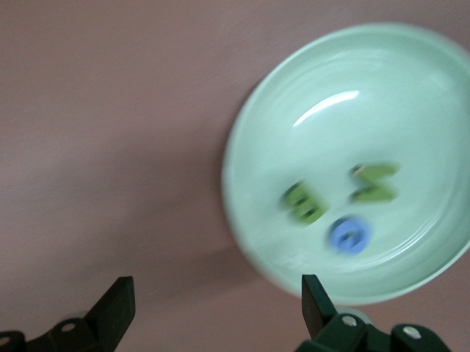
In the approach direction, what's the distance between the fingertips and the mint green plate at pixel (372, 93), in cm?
5.6

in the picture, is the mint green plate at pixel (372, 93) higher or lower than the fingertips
higher

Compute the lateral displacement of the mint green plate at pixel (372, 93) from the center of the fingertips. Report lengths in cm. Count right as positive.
11.1

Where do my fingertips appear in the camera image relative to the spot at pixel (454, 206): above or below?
below

